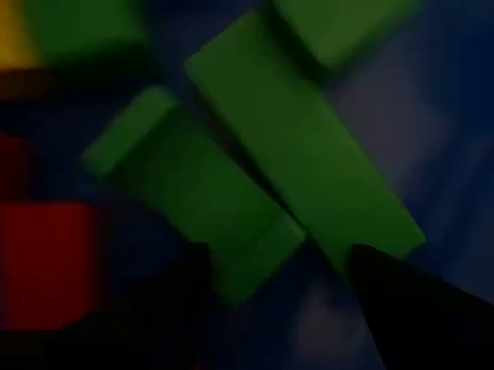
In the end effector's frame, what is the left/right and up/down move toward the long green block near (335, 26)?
right by 1.0 cm, up by 6.6 cm

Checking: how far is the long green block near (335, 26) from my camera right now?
approximately 8.5 cm

